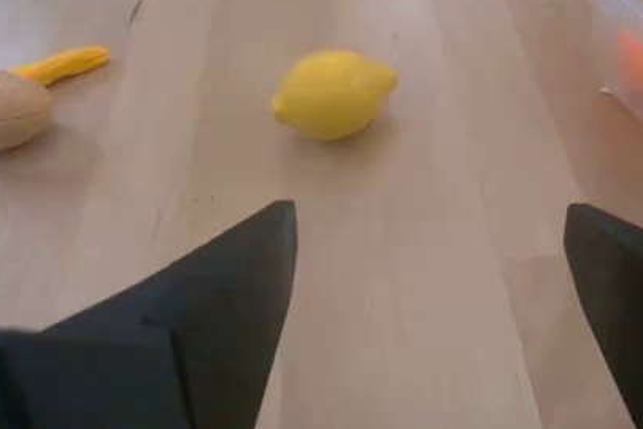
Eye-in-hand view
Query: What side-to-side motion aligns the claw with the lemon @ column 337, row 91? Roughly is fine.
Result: 3 centimeters to the left
